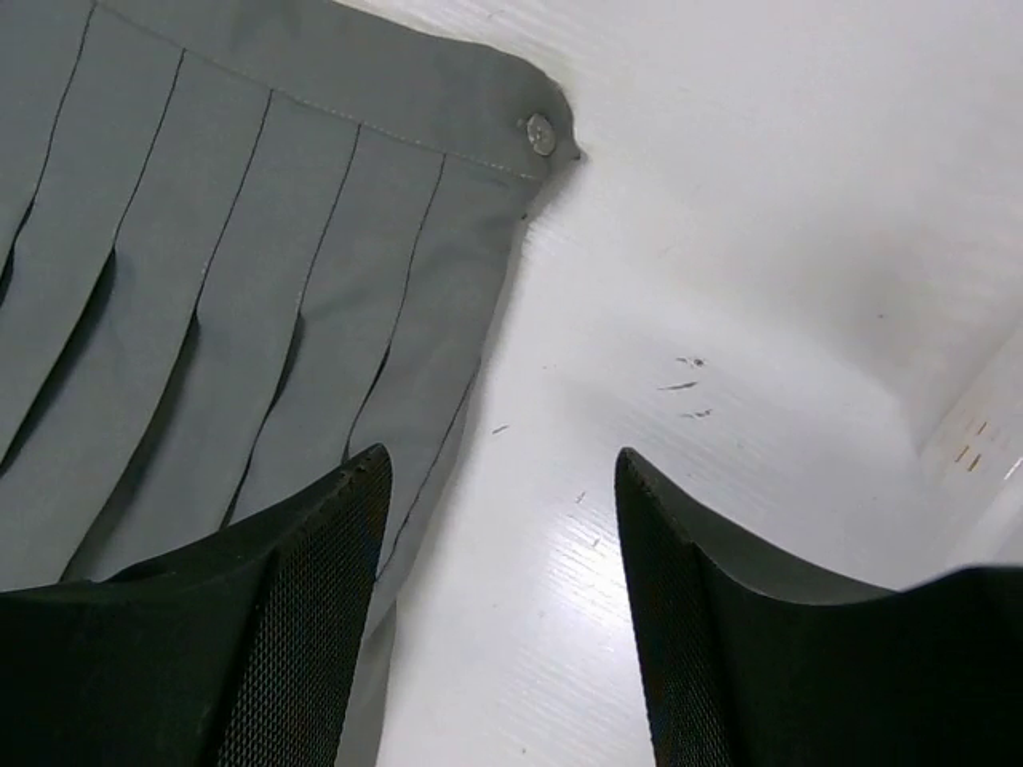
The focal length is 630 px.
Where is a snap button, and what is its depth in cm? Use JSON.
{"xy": [542, 135], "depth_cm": 23.5}
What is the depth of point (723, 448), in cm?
26.5
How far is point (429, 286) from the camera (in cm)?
26.7
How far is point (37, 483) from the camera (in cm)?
29.7
